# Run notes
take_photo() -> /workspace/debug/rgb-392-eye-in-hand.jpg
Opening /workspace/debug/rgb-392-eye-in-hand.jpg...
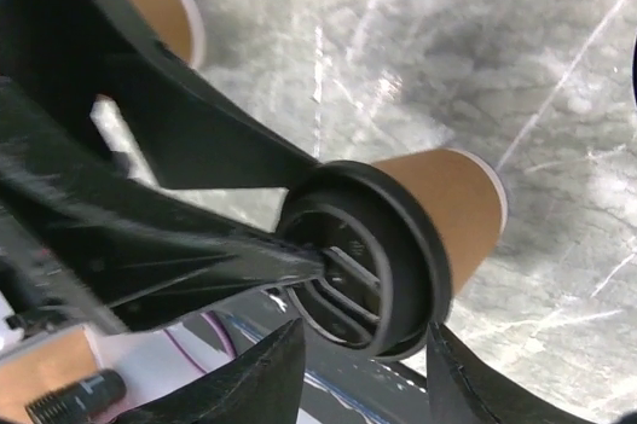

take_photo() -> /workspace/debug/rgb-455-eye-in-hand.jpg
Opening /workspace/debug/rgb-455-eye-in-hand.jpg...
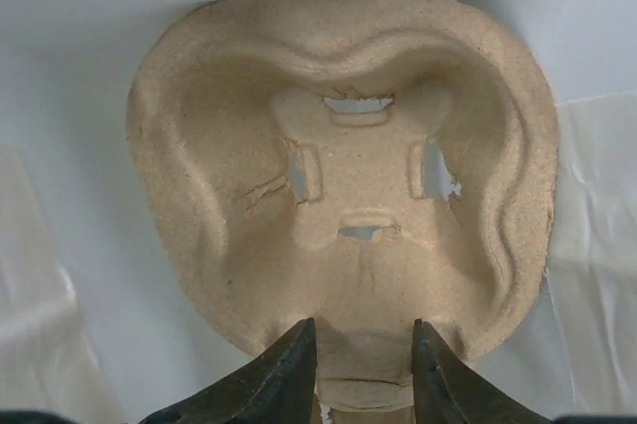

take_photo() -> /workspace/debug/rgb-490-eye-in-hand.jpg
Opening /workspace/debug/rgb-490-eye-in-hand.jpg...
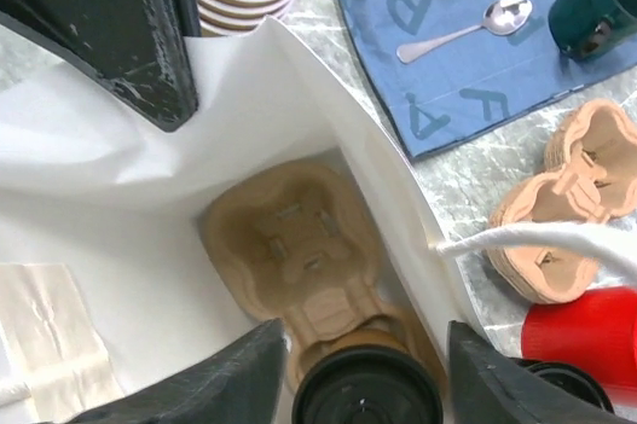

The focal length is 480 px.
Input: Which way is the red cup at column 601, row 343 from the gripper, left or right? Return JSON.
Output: {"estimate": "right"}
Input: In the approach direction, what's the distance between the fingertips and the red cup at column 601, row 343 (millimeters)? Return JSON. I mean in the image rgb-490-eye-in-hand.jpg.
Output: {"estimate_mm": 122}
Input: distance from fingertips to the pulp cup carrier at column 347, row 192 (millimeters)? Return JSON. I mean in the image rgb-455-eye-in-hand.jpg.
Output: {"estimate_mm": 46}
